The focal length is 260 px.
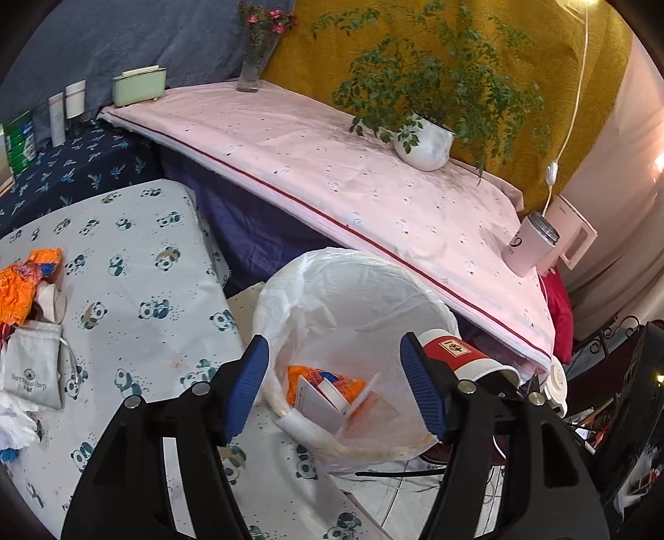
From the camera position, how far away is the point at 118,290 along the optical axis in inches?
8.23

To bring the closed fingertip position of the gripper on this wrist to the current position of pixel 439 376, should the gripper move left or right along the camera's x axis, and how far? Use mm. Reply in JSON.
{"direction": "right", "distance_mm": 40}

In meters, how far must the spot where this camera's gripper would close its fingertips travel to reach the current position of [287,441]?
0.123

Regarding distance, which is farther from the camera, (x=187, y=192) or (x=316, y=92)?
(x=316, y=92)

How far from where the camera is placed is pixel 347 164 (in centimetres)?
50.3

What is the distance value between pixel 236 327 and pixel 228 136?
0.374m

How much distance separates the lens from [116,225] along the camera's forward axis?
10.29 inches

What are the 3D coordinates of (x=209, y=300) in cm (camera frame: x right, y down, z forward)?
(-12.9, 3.3, 24.5)

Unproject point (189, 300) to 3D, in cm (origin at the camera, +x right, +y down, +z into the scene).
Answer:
(-15.0, 3.2, 23.7)

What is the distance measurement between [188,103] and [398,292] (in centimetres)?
81.4

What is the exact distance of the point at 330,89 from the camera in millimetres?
861

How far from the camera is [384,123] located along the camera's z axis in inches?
22.28

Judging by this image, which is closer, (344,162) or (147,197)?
(147,197)

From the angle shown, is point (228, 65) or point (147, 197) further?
point (228, 65)

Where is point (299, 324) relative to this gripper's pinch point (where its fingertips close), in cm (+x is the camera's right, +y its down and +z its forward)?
(-4.9, 4.6, 23.6)

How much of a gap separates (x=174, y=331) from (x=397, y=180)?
50.6 centimetres

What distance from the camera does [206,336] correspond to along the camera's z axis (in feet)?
0.710

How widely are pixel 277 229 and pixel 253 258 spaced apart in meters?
0.150

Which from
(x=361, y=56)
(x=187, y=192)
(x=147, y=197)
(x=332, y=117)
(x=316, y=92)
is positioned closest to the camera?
(x=147, y=197)

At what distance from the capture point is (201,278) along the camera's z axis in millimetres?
261

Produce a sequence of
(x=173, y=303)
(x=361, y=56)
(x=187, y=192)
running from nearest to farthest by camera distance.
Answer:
1. (x=173, y=303)
2. (x=187, y=192)
3. (x=361, y=56)

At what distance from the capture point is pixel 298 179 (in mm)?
370

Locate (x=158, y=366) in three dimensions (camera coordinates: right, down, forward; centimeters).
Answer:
(-15.8, 8.7, 17.9)

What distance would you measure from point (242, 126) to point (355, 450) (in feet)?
2.122

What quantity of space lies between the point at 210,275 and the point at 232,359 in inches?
4.33

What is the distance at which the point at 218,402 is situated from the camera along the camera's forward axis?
0.071 metres

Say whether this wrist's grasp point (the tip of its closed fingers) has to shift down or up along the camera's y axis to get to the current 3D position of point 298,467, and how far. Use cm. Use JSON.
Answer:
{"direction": "down", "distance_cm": 12.6}
